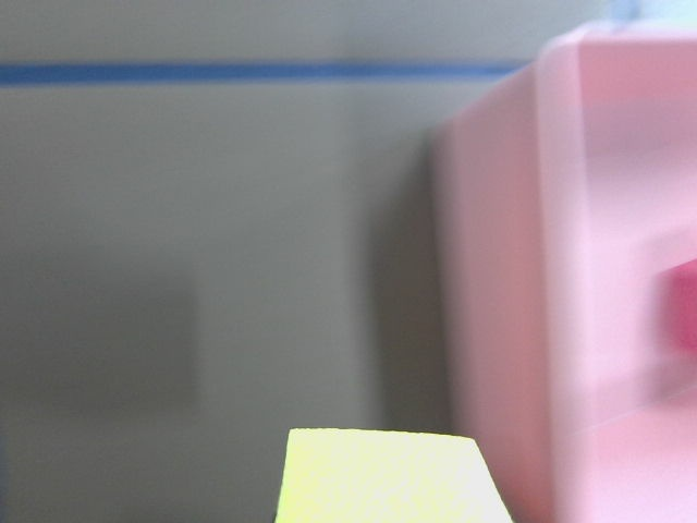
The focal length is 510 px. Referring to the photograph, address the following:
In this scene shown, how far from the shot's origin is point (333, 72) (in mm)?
274

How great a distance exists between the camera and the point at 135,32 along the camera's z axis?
9.45 inches

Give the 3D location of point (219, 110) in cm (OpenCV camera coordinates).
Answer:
(-6.5, -7.7, 25.4)

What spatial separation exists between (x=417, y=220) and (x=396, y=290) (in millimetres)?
42

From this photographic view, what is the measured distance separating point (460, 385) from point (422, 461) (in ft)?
0.663

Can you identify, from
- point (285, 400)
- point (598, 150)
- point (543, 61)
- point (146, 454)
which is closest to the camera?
point (543, 61)

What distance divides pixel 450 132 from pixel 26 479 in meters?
0.276

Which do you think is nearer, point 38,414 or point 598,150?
point 38,414

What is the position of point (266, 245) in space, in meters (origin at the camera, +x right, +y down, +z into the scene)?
(-0.043, -0.010, 0.264)

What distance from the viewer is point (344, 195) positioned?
0.278 meters

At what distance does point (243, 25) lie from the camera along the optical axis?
0.844 ft

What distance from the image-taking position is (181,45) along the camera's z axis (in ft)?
0.811

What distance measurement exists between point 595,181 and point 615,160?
2.3cm

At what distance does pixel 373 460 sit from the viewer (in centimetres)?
11.3

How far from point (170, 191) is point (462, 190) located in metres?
0.155

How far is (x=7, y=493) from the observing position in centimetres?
22.6

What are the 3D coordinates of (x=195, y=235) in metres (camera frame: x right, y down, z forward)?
(-0.076, -0.014, 0.252)

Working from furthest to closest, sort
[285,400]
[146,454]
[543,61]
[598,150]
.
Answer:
1. [598,150]
2. [285,400]
3. [146,454]
4. [543,61]

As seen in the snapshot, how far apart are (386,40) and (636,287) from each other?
24.1 cm

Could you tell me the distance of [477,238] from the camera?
0.905 ft

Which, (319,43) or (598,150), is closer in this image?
(319,43)

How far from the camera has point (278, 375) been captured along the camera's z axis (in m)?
0.269

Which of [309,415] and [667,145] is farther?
[667,145]
